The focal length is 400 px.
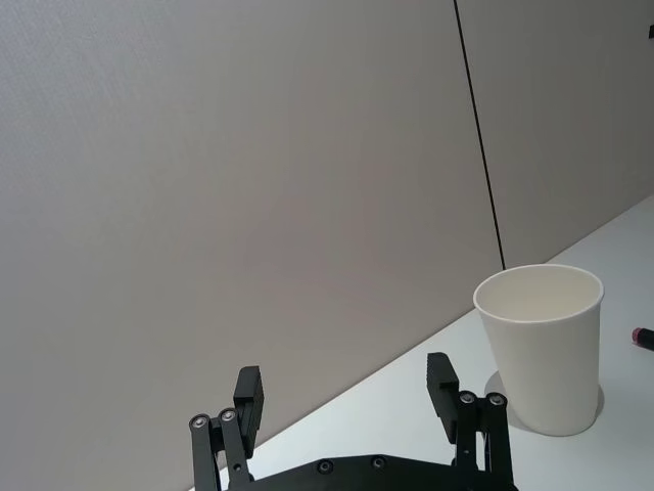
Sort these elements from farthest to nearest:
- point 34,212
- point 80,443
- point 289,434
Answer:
1. point 289,434
2. point 80,443
3. point 34,212

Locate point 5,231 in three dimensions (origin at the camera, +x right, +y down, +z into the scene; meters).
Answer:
(-0.219, -0.005, 0.271)

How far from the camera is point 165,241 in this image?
321 mm

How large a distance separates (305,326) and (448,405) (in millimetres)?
244

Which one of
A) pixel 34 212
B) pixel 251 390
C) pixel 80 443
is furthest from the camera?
pixel 80 443

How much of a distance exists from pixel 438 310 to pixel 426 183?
0.150 metres

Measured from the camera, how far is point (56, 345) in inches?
11.51

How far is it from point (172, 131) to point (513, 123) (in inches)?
15.73

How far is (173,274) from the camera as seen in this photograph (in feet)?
1.073

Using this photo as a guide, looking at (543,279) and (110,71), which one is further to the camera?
(543,279)

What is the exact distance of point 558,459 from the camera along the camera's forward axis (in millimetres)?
285

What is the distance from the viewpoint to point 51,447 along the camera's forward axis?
29.8 cm

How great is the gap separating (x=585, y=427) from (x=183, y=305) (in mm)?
326

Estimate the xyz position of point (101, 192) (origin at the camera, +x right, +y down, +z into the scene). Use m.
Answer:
(-0.168, -0.034, 0.296)

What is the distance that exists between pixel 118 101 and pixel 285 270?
7.54 inches

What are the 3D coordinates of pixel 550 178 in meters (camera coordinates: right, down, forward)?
(0.300, -0.082, 0.542)

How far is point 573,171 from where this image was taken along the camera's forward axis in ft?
1.849

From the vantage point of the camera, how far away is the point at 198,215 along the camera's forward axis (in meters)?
0.332

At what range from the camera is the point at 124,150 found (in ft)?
0.985

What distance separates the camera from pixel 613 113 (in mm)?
591

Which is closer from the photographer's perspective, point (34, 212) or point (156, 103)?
point (34, 212)

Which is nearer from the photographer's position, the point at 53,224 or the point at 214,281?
the point at 53,224

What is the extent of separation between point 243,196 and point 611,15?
583 millimetres
